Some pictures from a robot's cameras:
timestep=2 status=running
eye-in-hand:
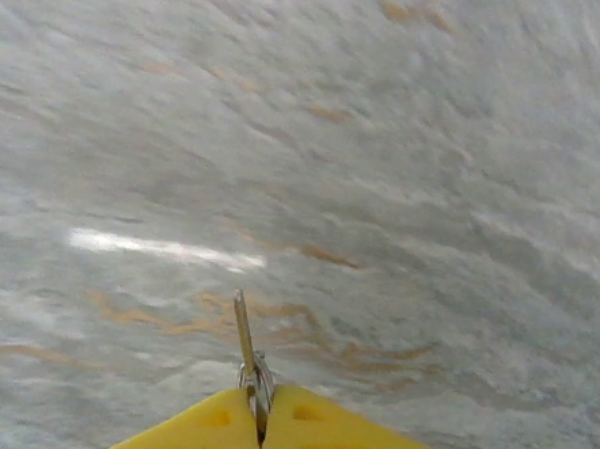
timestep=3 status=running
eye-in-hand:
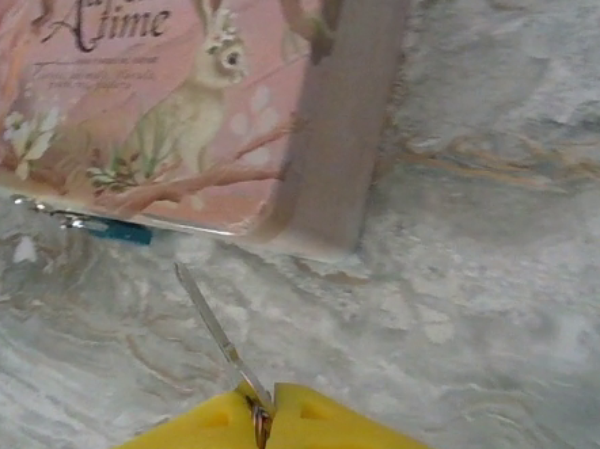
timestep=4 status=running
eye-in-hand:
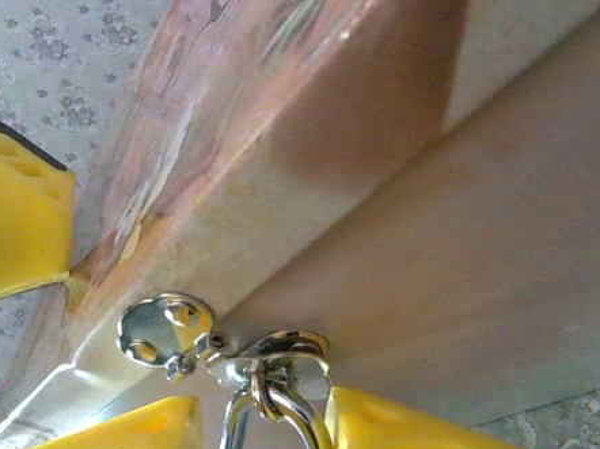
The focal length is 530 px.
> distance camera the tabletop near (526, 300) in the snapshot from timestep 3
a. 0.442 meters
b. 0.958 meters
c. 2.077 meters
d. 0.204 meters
d
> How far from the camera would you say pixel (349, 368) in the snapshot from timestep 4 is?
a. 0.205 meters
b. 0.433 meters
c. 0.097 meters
c
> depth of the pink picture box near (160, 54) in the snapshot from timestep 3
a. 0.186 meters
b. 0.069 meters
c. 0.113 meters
a
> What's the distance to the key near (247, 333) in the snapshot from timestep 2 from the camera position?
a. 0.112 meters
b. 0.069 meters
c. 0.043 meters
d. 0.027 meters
a
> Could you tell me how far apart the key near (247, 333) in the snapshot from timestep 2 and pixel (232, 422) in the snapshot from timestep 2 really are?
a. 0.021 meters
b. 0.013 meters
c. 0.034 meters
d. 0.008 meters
c
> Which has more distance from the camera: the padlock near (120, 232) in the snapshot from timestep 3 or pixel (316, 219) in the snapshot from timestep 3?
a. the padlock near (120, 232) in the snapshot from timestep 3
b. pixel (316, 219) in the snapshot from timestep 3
a
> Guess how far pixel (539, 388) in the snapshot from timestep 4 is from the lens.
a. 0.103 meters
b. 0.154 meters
a
